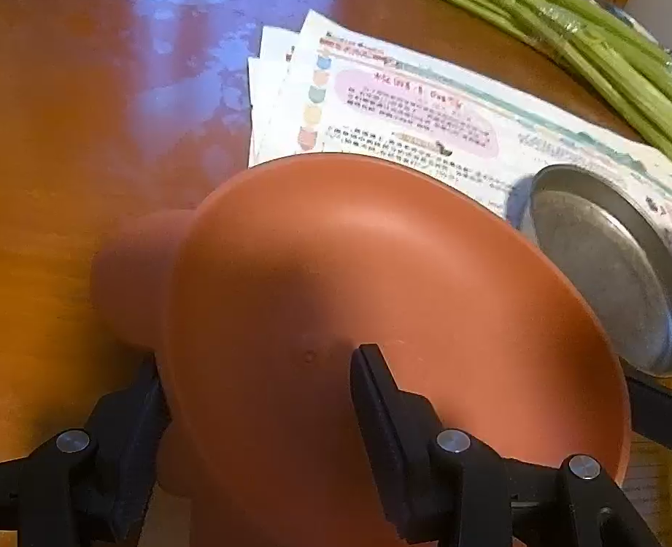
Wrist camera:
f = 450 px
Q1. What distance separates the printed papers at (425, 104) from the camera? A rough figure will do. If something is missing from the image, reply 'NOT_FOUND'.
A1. About 26 cm.

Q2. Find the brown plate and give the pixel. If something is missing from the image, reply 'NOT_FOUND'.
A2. (352, 293)

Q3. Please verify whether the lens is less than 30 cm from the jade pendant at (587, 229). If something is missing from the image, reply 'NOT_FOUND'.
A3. NOT_FOUND

